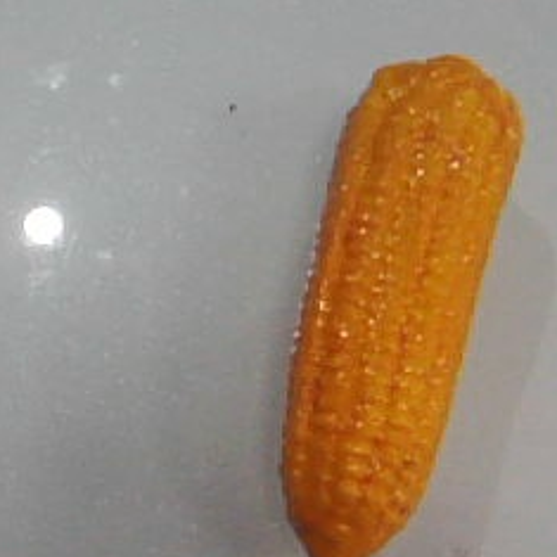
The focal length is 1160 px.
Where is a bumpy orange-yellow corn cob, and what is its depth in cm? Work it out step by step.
Location: (430, 145)
Opposite edges: (310, 292), (466, 333)
Size in the image = √((466 − 310)² + (333 − 292)²) = 161 px
Physical size ≈ 3.9 cm
Distance from the camera = focal length × physical size / size in the image = 1160 × 3.9 / 161 = 28.1 cm
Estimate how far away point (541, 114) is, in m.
0.340
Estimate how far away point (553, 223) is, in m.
0.328
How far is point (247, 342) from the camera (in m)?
0.327
